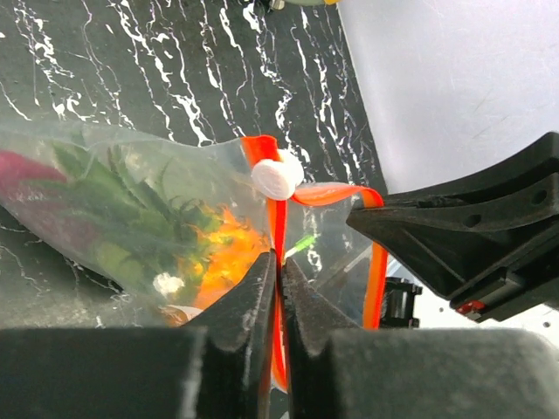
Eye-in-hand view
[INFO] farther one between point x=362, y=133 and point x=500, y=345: point x=362, y=133
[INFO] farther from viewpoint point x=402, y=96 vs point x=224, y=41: point x=402, y=96
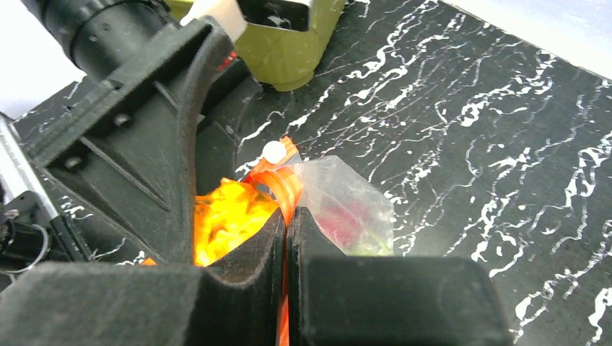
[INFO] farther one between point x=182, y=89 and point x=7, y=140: point x=7, y=140
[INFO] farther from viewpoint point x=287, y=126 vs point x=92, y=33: point x=287, y=126
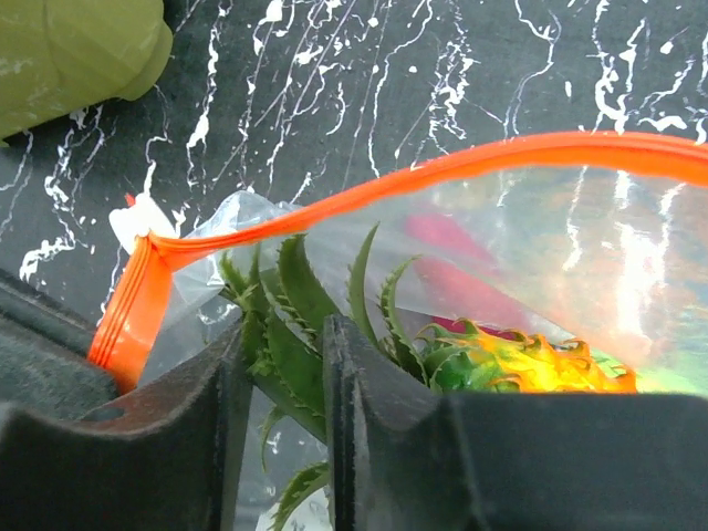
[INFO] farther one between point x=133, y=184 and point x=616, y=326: point x=133, y=184
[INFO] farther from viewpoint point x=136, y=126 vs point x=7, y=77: point x=136, y=126
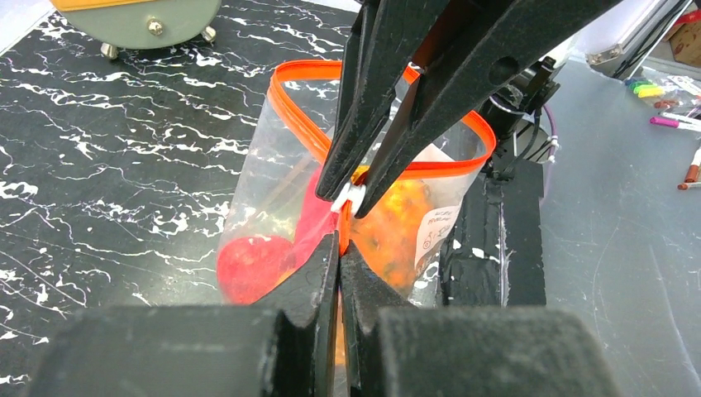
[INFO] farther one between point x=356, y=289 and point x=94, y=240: point x=94, y=240
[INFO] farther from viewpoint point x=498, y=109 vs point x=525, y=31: point x=498, y=109
